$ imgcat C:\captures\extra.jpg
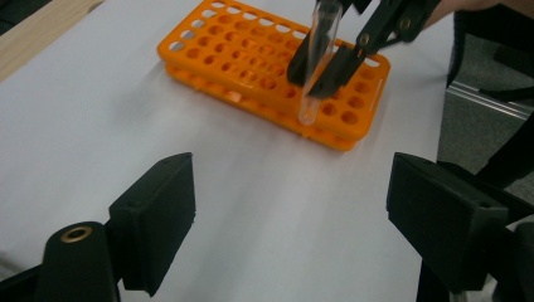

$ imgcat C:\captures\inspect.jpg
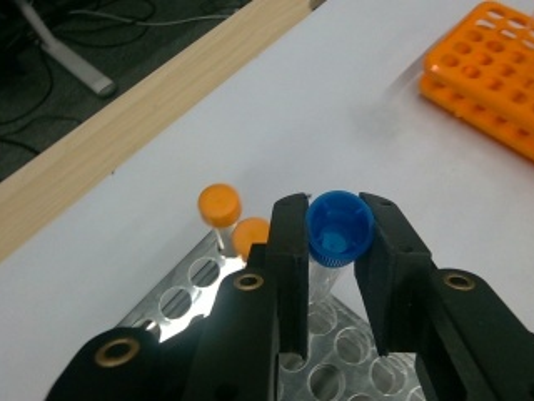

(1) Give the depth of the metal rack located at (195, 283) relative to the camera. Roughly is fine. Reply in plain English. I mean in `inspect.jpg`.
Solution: Depth: 22 centimeters.
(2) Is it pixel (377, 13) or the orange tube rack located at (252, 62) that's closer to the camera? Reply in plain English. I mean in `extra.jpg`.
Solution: Pixel (377, 13) is closer.
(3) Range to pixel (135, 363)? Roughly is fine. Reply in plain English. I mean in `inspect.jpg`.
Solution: I'd say 6 centimeters.
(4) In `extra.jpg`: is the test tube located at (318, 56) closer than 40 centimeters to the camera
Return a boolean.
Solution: true
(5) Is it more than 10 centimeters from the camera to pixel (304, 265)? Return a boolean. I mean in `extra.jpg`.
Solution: true
